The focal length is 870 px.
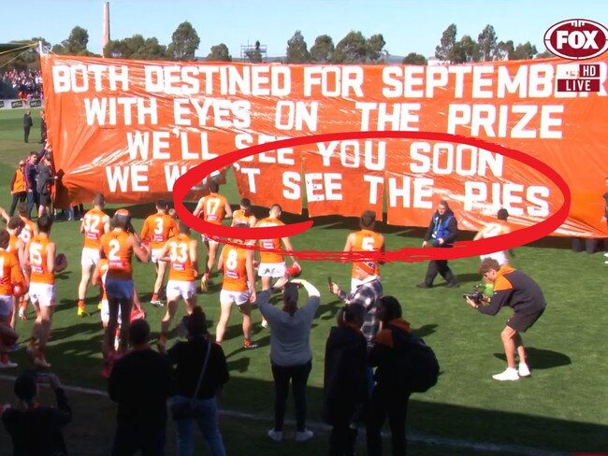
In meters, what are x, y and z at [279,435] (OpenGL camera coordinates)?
(-0.25, -2.10, -8.77)

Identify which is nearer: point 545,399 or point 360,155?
point 545,399

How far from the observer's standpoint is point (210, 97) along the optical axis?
21.3 meters

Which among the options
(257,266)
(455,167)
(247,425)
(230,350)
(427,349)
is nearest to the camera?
(427,349)

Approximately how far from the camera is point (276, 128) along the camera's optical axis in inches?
819

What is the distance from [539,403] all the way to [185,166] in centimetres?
1342

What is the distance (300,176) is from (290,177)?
11.2 inches

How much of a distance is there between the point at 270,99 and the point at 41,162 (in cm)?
607

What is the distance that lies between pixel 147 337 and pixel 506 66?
13885mm

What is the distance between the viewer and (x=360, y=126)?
20.1 metres

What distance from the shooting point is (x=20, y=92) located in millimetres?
64938

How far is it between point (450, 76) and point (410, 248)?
393 centimetres

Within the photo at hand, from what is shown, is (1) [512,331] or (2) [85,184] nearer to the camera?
(1) [512,331]

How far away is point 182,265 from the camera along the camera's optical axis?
476 inches

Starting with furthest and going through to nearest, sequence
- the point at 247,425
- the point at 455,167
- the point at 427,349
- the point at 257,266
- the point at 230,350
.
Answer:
the point at 455,167, the point at 257,266, the point at 230,350, the point at 247,425, the point at 427,349

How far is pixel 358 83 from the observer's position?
2011 cm

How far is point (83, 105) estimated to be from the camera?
22.2m

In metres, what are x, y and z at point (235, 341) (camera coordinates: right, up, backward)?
(-0.99, -1.63, -12.48)

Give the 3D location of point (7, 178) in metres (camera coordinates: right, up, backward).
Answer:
(-10.49, 1.77, -30.84)

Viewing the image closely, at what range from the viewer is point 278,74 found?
20.8 meters

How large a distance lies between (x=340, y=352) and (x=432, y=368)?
83cm

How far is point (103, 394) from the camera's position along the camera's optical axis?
1023 centimetres

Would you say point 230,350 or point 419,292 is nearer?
point 230,350
